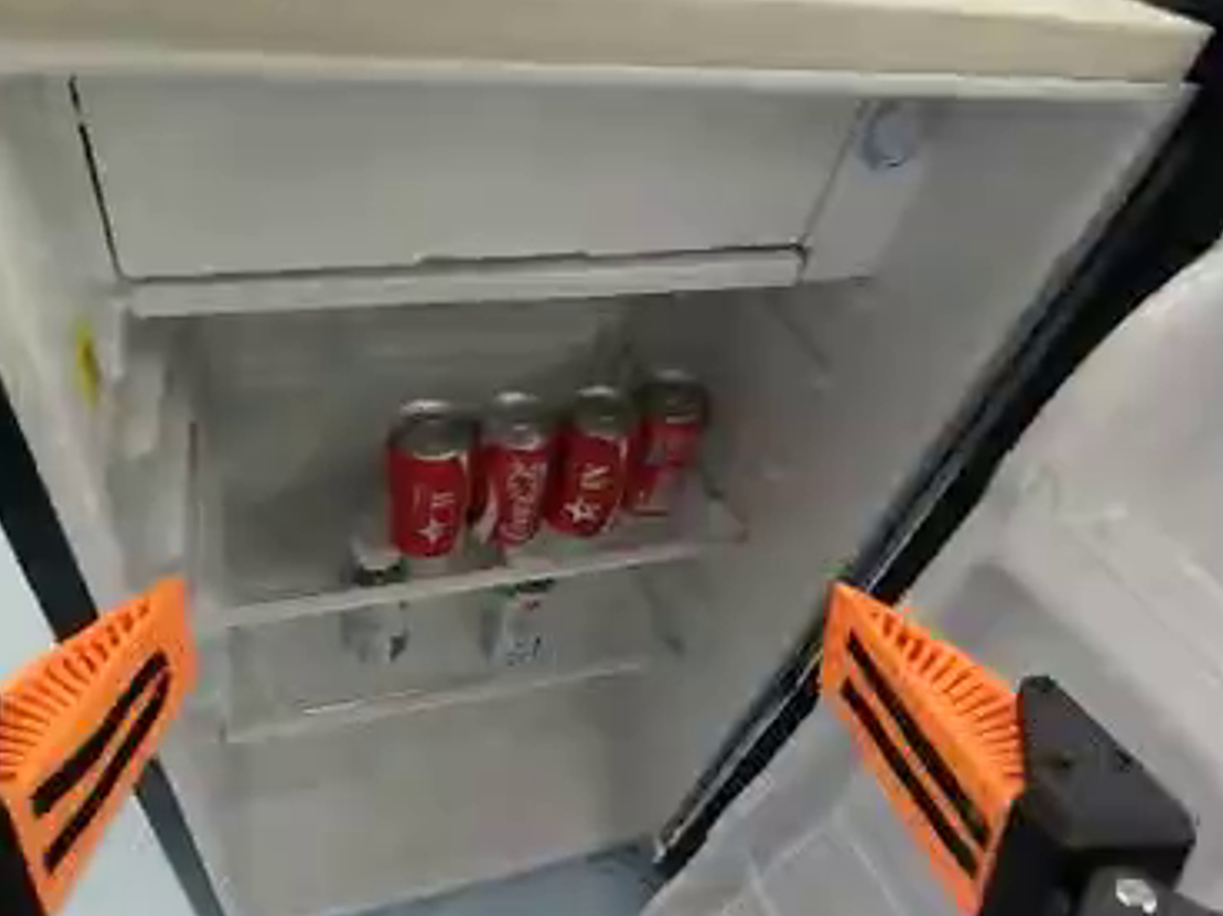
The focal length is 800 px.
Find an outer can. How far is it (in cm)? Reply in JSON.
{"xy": [671, 398], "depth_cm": 55.6}
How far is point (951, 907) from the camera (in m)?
0.401
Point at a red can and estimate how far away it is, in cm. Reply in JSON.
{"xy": [598, 424], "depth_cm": 52.7}
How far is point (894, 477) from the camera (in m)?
0.448
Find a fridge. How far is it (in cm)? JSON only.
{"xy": [258, 114], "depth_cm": 29.2}
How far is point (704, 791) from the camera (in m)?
0.721
